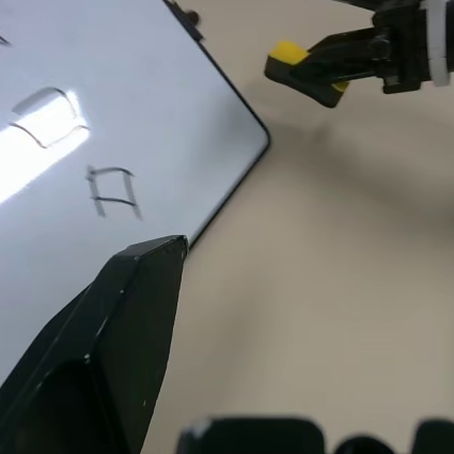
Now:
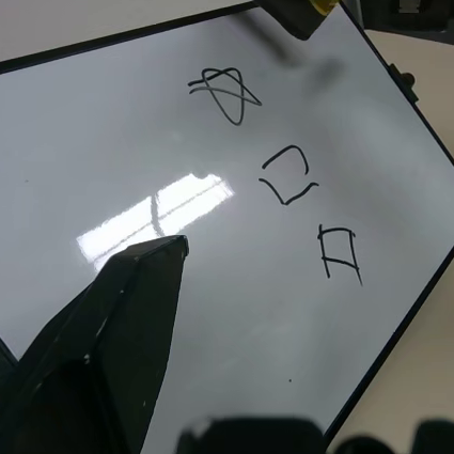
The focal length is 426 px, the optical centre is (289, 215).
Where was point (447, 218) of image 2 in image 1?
[233, 152]
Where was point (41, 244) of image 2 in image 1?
out of view
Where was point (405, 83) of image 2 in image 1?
[189, 22]
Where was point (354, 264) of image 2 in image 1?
[131, 201]
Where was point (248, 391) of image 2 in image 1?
[13, 330]
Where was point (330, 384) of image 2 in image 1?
hidden
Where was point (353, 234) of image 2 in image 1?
[130, 174]
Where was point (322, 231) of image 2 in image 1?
[91, 171]
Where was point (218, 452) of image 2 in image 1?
on the gripper
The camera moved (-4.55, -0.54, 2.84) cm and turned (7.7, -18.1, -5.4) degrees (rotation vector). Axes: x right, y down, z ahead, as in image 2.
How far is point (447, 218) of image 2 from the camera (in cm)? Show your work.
Match in image 1: (233, 152)
Lens distortion: small
With the camera's turn undone = (233, 152) rotated by (-7.7, 18.1, 5.4) degrees = (372, 211)
Parallax in x = 372 - 447 = -75 px
Pixels from centre = 372 - 289 = 83 px
Depth = (focal length · move right - pixels from centre · move ahead) / parallax = (426 · (-4.55) - 83 · 2.84) / (-75) = (-1938.3 - 235.72) / (-75) = -2174.02 / (-75) = 29.0 cm
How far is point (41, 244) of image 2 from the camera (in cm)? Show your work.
Match in image 1: out of view, so can't triangulate
Depth by eye ≈ 15.1 cm
